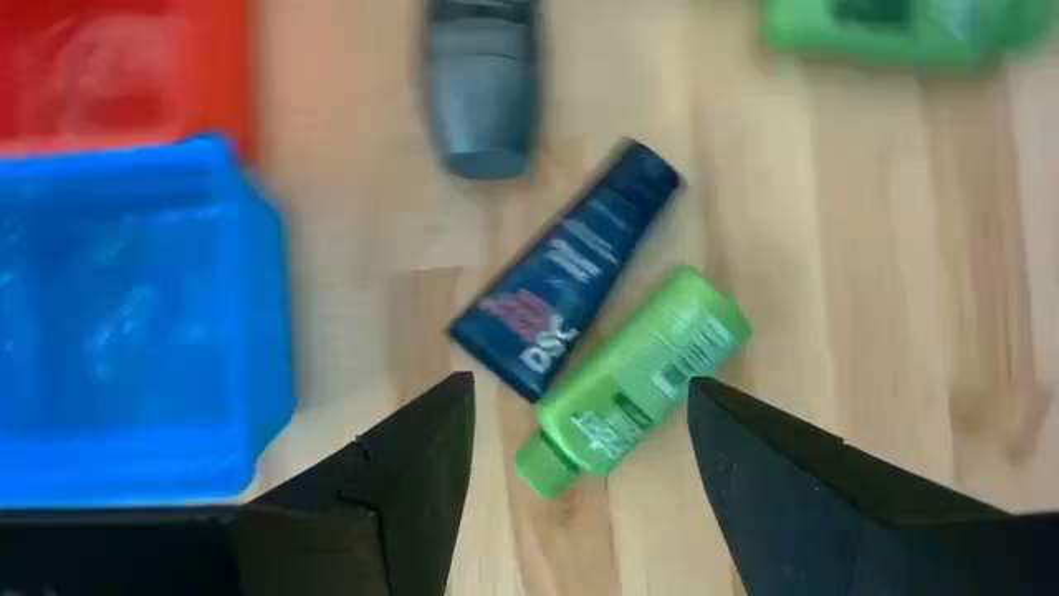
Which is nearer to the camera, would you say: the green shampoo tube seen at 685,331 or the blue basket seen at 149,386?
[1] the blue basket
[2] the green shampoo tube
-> [2]
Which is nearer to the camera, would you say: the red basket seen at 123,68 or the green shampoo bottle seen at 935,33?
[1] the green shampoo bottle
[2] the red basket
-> [1]
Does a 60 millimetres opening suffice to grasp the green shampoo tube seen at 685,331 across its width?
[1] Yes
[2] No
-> [1]
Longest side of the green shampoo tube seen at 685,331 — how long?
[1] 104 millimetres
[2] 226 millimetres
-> [1]
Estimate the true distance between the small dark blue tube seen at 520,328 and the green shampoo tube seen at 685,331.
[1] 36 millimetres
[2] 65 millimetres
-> [2]
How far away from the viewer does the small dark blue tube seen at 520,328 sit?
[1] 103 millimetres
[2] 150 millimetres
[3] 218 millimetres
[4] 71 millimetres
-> [3]
